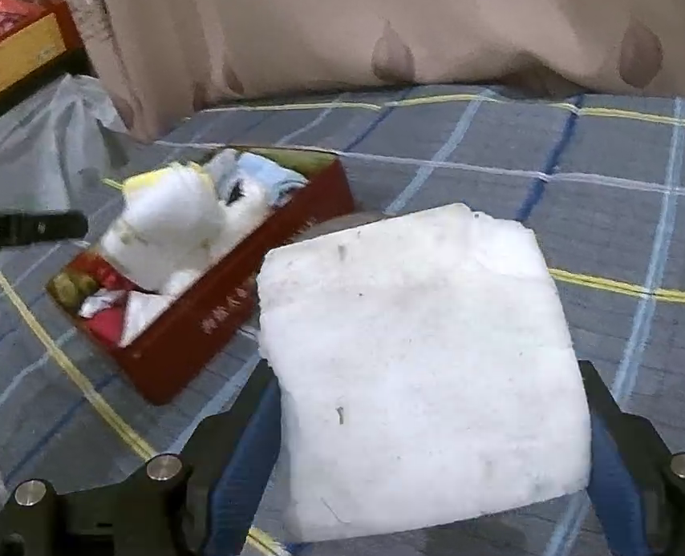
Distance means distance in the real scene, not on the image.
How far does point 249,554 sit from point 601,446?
0.185 metres

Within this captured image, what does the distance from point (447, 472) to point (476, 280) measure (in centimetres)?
4.3

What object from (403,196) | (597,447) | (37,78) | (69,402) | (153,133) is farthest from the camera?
(37,78)

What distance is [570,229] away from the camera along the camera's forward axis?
309 millimetres

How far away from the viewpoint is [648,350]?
22.0cm

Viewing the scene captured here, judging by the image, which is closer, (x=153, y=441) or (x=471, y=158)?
(x=153, y=441)

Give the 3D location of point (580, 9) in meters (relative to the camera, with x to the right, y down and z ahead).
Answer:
(0.215, -0.252, 0.373)

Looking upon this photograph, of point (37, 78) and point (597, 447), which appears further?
point (37, 78)

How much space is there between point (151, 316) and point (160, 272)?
3.2cm

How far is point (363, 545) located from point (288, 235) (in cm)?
22.3

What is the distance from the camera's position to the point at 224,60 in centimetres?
69.5

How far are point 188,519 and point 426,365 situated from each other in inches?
2.22

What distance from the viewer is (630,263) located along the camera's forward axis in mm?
269

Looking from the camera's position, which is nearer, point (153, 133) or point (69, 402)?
point (69, 402)

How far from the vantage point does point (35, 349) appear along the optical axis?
15.81 inches

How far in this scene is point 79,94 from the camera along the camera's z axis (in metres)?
0.969

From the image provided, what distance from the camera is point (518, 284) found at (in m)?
0.106

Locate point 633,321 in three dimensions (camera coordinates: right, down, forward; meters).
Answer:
(0.158, 0.027, 0.237)

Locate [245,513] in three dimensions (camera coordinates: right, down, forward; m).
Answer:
(-0.020, 0.045, 0.086)

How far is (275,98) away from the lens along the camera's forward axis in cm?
70.6

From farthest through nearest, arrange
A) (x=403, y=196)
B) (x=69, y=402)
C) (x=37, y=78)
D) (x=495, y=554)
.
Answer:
(x=37, y=78) > (x=403, y=196) > (x=69, y=402) > (x=495, y=554)

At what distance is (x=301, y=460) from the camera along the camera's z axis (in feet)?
0.336

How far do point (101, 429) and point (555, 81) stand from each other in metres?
0.504
